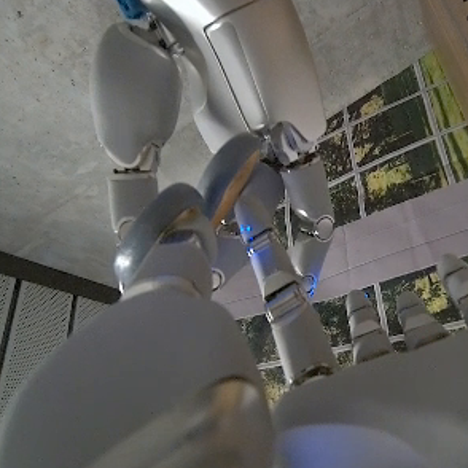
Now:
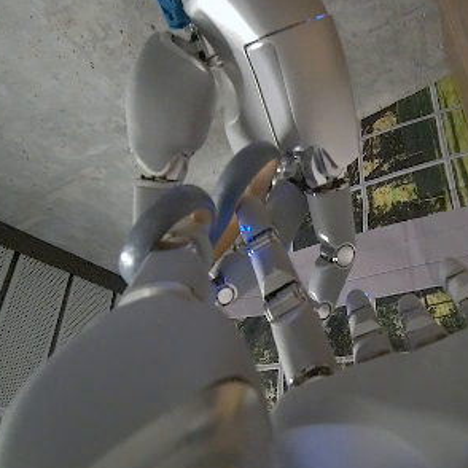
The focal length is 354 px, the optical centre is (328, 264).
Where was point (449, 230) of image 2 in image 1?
[446, 206]
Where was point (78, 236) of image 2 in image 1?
[78, 256]
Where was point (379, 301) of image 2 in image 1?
[382, 285]
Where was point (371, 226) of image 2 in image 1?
[368, 212]
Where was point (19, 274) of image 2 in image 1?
[24, 301]
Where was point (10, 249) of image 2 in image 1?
[11, 276]
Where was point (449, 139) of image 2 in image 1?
[438, 115]
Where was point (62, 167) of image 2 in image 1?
[54, 189]
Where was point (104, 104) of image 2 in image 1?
[89, 120]
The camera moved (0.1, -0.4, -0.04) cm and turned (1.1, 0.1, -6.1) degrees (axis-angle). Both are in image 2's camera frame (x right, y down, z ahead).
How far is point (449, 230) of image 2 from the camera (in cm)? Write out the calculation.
Match in image 1: (446, 206)
Lens distortion: small
Without the rotation = (446, 206) rotated by (-1.1, -0.1, 6.1) degrees = (450, 226)
Disparity in y = 226 - 230 = -4 px, too small to triangulate
Depth ≈ 74.1 cm
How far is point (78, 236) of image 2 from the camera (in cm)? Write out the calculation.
Match in image 1: (78, 256)
Lens distortion: small
Without the rotation = (78, 256) rotated by (-1.1, -0.1, 6.1) degrees = (79, 236)
Disparity in x = 79 - 78 = 1 px, too small to triangulate
Depth ≈ 136.5 cm
